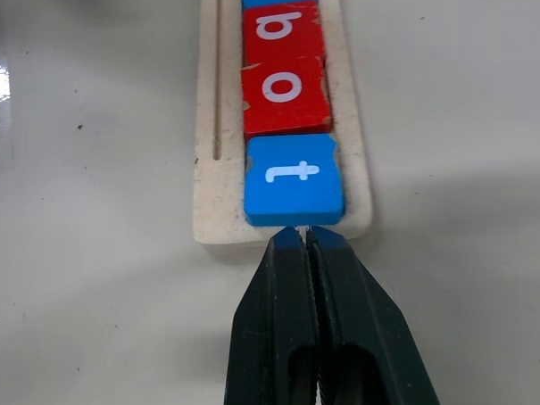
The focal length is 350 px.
How far off is the wooden tray at (211,121) from whoever took this picture, in inches? Round it.
About 5 inches from the camera.
What's the z-distance of the spot at pixel (58,171) from the camera, in inches? Round it.
Roughly 5 inches from the viewpoint.
What distance separates the spot at pixel (180,9) from the camera, in inches? Round it.
It's roughly 6 inches from the lens.
Which is farther out, the spot at pixel (32,348) or the spot at pixel (245,328)?
Farther: the spot at pixel (32,348)
Estimate how far from the lens the spot at pixel (354,21) is. Measure in inches. Round it.
About 6 inches.
